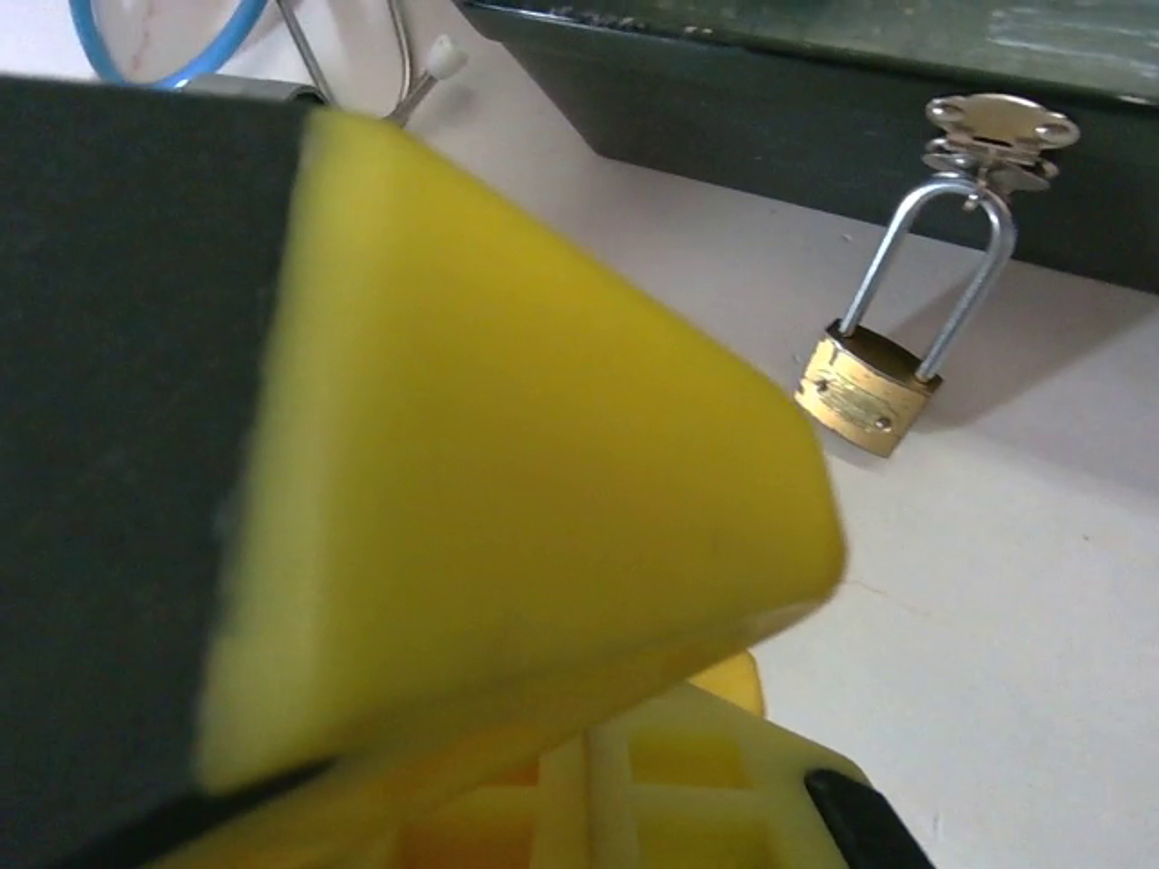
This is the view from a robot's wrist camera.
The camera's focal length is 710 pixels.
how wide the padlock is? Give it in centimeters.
Somewhere near 2.4 cm.
